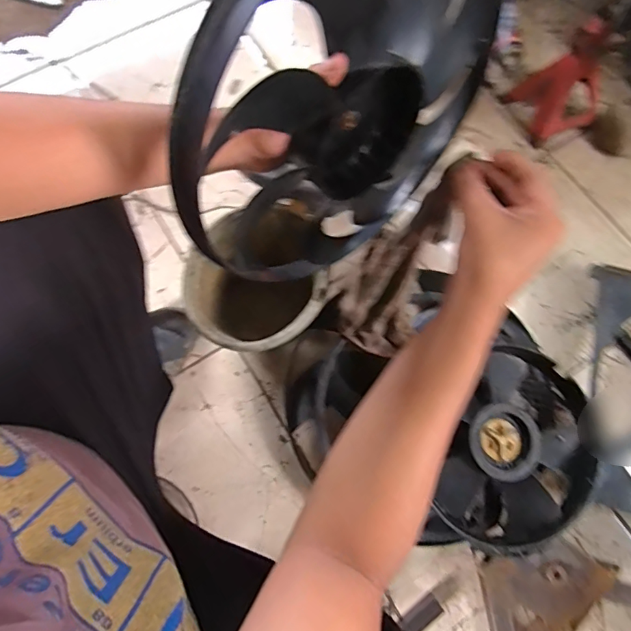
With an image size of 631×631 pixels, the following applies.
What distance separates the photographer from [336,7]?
1.027 feet

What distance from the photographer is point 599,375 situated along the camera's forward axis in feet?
2.588

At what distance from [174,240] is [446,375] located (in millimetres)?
727

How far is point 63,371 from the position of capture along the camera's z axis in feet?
1.612

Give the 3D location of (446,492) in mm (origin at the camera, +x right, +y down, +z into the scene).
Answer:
(201, 271, 678)

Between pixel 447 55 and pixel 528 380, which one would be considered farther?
pixel 528 380

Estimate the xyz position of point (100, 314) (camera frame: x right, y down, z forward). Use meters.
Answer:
(-0.234, -0.002, 0.500)

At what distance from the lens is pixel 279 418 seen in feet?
2.633

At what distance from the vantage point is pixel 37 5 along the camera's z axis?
41.99 inches

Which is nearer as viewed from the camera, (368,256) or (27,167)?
(27,167)

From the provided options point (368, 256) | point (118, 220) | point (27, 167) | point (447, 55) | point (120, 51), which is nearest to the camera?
point (27, 167)

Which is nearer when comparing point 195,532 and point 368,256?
point 195,532

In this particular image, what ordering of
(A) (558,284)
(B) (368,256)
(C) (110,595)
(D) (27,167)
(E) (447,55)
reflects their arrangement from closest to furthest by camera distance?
1. (C) (110,595)
2. (D) (27,167)
3. (E) (447,55)
4. (B) (368,256)
5. (A) (558,284)

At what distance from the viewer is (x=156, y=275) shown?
0.879 m

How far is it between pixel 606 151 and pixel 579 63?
21.6cm

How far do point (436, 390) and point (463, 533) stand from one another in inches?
16.88

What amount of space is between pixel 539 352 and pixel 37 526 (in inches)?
26.27

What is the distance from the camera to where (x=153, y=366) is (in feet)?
1.768

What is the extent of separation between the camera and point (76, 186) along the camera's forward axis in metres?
0.378

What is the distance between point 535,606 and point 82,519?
0.654 m

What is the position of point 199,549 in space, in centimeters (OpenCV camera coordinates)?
(-12.5, 25.4, 49.4)

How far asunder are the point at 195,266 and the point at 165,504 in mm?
363

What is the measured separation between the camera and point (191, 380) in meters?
0.829
